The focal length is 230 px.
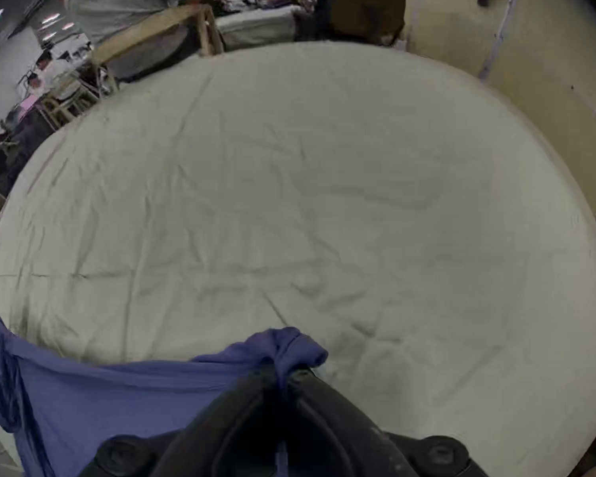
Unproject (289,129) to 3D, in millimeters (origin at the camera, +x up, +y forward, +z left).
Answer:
(148, 285, 11)

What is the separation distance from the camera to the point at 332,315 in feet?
0.56

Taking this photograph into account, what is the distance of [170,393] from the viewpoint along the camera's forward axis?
13.7cm

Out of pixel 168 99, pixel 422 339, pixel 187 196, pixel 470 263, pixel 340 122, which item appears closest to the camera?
pixel 422 339

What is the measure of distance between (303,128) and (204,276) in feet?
0.74

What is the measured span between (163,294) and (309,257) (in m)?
0.14

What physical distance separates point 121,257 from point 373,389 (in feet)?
0.94

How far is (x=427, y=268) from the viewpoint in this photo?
7.41 inches

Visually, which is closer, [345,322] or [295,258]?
[345,322]

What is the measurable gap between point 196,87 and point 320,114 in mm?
318

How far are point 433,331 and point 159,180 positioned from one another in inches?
13.76

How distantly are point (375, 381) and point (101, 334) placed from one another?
271 mm

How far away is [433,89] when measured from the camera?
1.278 feet

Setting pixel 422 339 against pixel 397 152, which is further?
pixel 397 152

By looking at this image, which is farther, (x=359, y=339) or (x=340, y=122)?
(x=340, y=122)

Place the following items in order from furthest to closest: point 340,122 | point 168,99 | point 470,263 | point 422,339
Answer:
1. point 168,99
2. point 340,122
3. point 470,263
4. point 422,339

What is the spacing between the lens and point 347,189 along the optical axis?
0.758 feet

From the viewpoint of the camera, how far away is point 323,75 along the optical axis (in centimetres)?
38.5

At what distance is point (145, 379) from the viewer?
141 millimetres

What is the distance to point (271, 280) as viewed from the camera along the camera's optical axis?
0.19m

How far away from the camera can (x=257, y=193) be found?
0.23 meters

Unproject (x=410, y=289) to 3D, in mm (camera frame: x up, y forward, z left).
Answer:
(-42, 180, -100)

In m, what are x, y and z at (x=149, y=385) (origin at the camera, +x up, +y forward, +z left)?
(-0.126, 0.139, 0.130)
